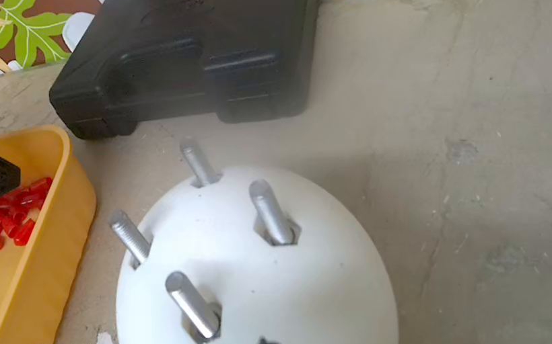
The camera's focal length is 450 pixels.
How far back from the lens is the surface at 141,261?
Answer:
Roughly 177 mm
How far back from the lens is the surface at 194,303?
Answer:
Roughly 149 mm
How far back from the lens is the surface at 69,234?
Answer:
Roughly 309 mm
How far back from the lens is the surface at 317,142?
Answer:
Roughly 348 mm
